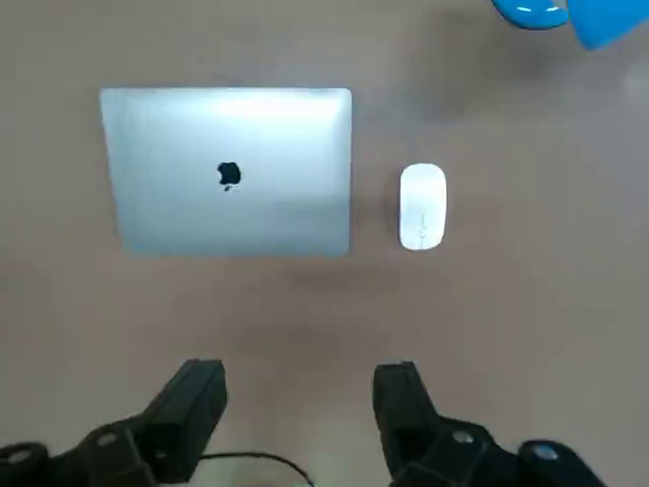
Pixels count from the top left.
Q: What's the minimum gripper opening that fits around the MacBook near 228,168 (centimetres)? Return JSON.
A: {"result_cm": 20.9}
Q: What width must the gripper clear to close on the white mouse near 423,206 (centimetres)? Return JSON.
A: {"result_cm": 6.2}
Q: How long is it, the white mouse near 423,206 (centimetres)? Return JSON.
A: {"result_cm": 11.2}
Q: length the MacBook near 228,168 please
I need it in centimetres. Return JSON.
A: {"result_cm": 30.6}
